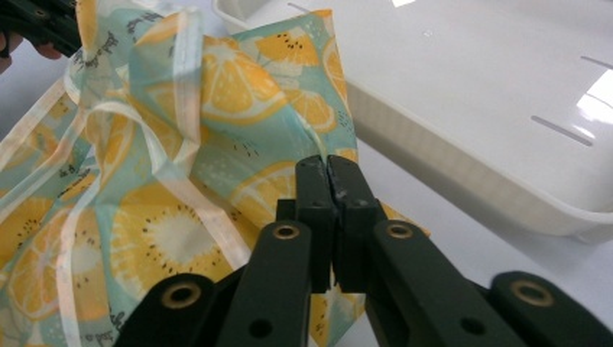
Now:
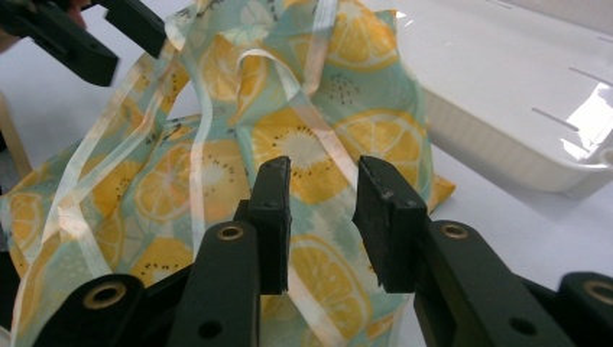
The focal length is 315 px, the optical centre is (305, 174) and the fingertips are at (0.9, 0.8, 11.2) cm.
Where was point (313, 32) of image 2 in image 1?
[174, 78]
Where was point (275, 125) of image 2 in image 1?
[146, 203]
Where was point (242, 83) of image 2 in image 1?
[107, 144]
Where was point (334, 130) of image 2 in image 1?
[228, 207]
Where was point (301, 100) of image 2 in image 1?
[170, 172]
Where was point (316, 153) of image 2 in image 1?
[200, 242]
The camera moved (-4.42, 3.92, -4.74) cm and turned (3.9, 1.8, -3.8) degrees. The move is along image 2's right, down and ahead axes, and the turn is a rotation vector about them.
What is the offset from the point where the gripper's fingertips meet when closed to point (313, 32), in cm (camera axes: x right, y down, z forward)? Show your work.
In image 1: (174, 78)
Lens distortion: small
With the camera's turn undone = (174, 78) rotated by (-3.9, -1.8, 3.8) degrees = (171, 91)
Disparity in x = 171 - 313 = -142 px
Pixels from centre = 171 - 305 = -134 px
Depth = (focal length × move right - pixels from centre × move ahead) / disparity = (315 × (-4.42) - (-134) × (-4.74)) / (-142) = (-1392.3 - 635.16) / (-142) = -2027.46 / (-142) = 14.3 cm
Right of the camera = (x - centre x) × depth / focal length = (313 - 305) × 14.3 / 315 = 0.4 cm
Down from the camera = (y - centre y) × depth / focal length = (32 - 174) × 14.3 / 315 = -6.4 cm
From the fingertips = (right, down, depth) - fingertips = (0.4, -6.4, 14.3) - (0.9, 0.8, 11.2) = (-0.5, -7.2, 3.1) cm
Between the fingers? no
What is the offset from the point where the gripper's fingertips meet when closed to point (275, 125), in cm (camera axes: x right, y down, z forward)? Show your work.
In image 1: (146, 203)
Lens distortion: small
With the camera's turn undone = (146, 203) rotated by (-3.9, -1.8, 3.8) degrees = (130, 214)
Disparity in x = 130 - 275 = -145 px
Pixels from centre = 130 - 305 = -175 px
Depth = (focal length × move right - pixels from centre × move ahead) / disparity = (315 × (-4.42) - (-175) × (-4.74)) / (-145) = (-1392.3 - 829.5) / (-145) = -2221.8 / (-145) = 15.3 cm
Right of the camera = (x - centre x) × depth / focal length = (275 - 305) × 15.3 / 315 = -1.5 cm
Down from the camera = (y - centre y) × depth / focal length = (125 - 174) × 15.3 / 315 = -2.4 cm
From the fingertips = (right, down, depth) - fingertips = (-1.5, -2.4, 15.3) - (0.9, 0.8, 11.2) = (-2.4, -3.2, 4.1) cm
Between the fingers? no
